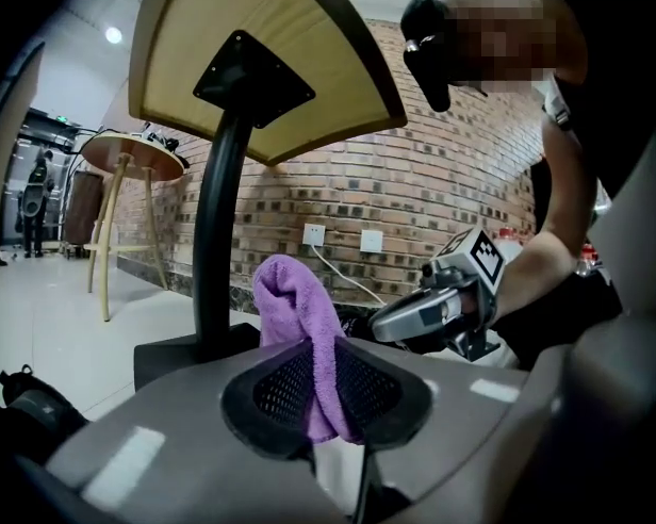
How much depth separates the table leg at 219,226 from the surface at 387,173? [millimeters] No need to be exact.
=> 361 mm
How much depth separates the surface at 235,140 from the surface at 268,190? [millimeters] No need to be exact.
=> 428 mm
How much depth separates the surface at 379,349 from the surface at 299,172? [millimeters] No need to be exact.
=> 586 mm
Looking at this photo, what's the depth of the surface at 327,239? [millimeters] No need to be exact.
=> 670 mm
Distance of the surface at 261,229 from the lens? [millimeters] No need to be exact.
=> 691 mm
